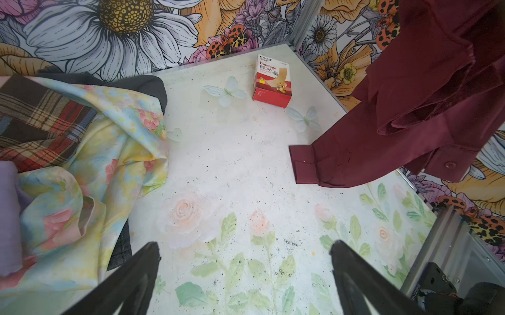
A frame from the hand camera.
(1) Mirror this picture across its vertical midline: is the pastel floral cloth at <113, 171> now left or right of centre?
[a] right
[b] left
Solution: [a]
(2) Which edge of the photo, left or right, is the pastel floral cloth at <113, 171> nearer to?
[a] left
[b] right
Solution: [a]
